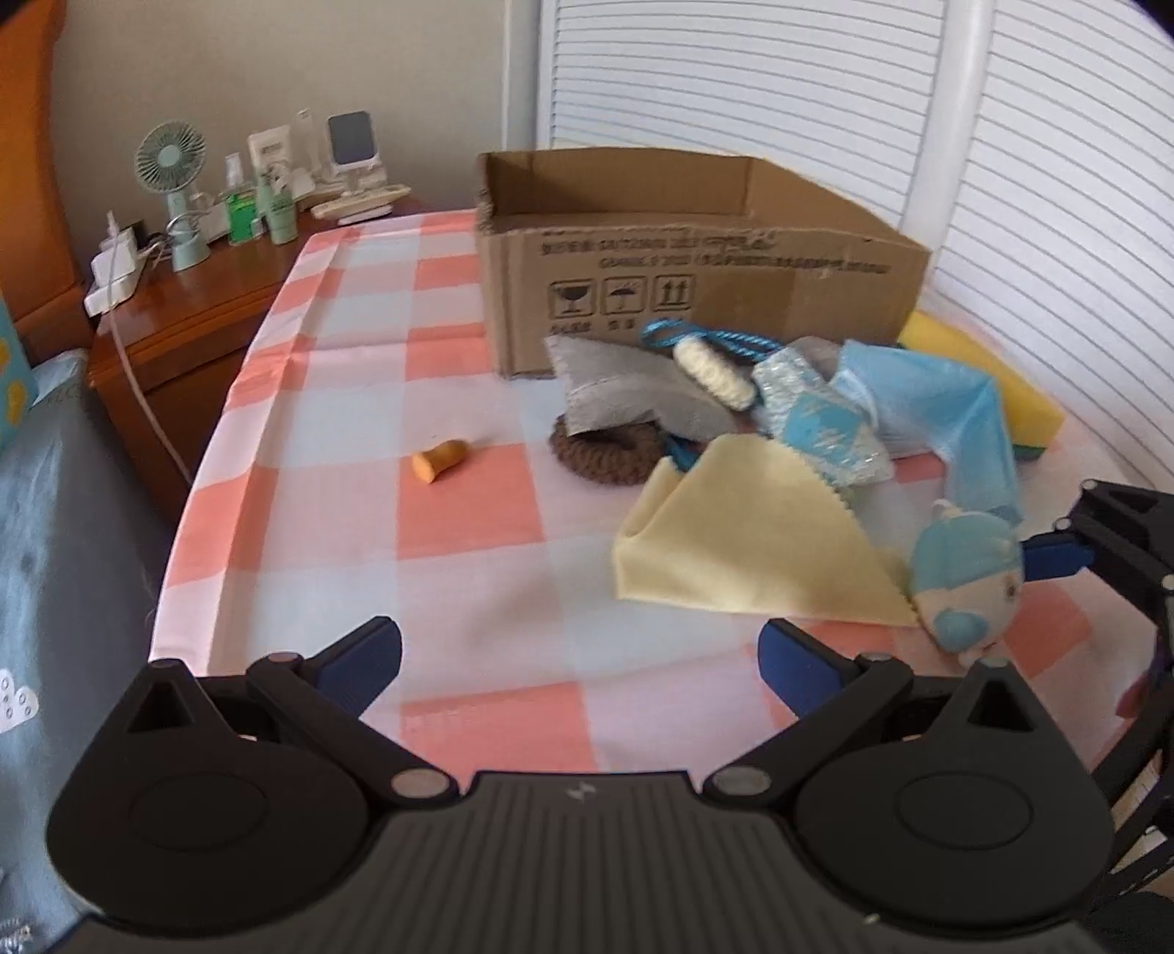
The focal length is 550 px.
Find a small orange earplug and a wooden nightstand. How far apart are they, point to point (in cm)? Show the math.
Small orange earplug: at (439, 461), depth ≈ 21.2 cm
Wooden nightstand: at (197, 309), depth ≈ 44.4 cm
Gap across the image ≈ 38.3 cm
Depth gap = 44.4 − 21.2 = 23.2 cm
Total distance = √(gap across the image² + depth gap²) = √(38.3² + 23.2²) = 44.8 cm
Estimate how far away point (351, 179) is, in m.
0.622
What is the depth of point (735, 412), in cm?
24.2
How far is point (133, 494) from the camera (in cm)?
46.6
